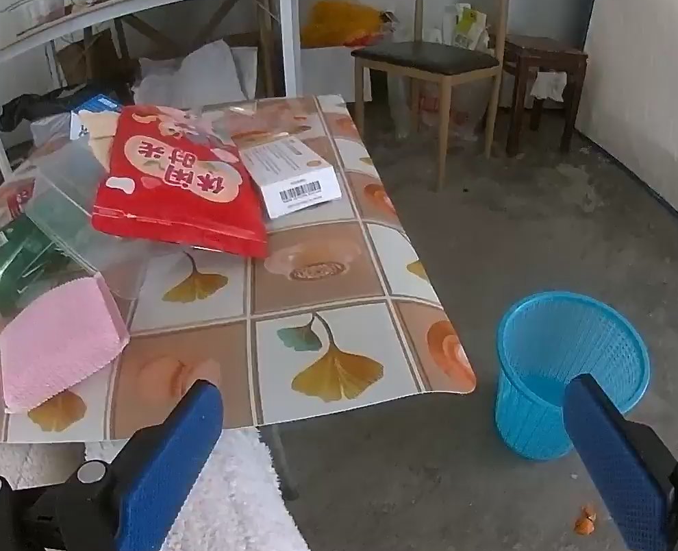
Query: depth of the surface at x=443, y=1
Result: Roughly 199.8 cm
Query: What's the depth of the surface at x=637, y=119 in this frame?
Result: Roughly 128.3 cm
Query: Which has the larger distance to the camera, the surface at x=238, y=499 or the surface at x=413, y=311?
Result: The surface at x=413, y=311
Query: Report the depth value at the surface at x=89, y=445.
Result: Roughly 22.0 cm
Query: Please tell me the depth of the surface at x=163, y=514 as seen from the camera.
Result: Roughly 7.5 cm
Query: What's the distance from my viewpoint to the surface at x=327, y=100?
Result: Roughly 65.9 cm
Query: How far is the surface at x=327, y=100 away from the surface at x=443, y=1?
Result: Roughly 194.7 cm
